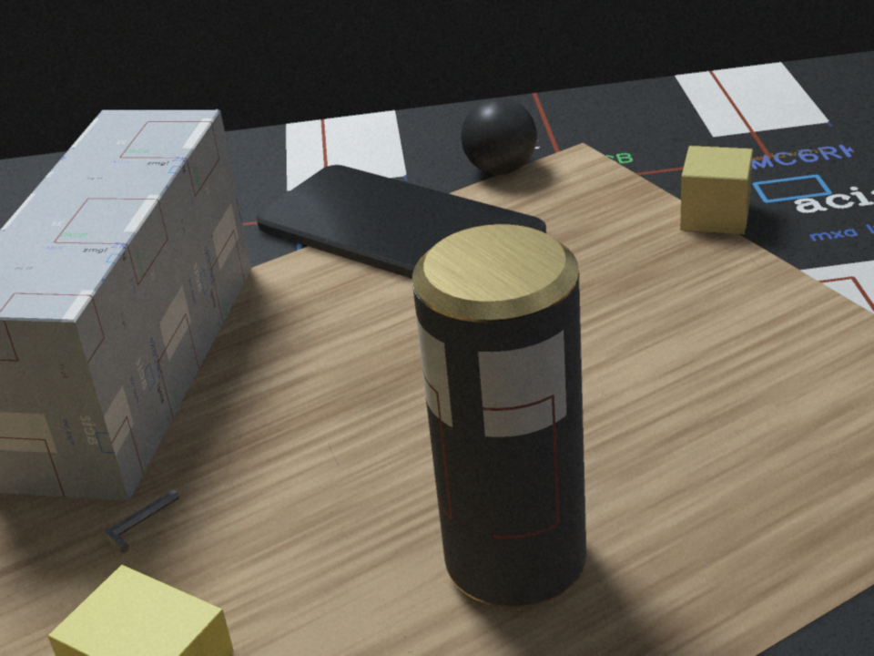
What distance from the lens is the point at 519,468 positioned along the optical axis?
0.422 metres

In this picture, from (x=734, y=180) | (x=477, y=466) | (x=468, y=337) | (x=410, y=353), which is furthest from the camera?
(x=734, y=180)

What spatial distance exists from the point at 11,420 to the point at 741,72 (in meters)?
0.512

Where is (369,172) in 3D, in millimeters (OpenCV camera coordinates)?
(-38, -88, 729)

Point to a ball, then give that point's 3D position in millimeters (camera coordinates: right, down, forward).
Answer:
(499,136), at (34, -105, 701)

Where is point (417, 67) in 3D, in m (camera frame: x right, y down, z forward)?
(-0.015, -0.201, 0.994)

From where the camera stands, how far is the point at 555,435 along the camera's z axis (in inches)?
16.54

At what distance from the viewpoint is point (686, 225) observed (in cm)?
66.2

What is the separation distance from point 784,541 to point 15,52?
709 millimetres

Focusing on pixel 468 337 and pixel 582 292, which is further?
pixel 582 292

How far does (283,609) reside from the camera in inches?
18.66

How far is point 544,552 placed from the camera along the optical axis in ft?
1.465

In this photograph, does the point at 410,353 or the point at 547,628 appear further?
the point at 410,353

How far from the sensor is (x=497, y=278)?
39.8 centimetres

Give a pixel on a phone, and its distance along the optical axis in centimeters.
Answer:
(377,217), 68.7 centimeters

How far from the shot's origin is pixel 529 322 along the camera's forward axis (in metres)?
0.390

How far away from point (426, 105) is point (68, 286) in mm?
556

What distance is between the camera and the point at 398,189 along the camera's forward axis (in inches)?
27.93

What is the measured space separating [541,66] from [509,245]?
0.620 metres
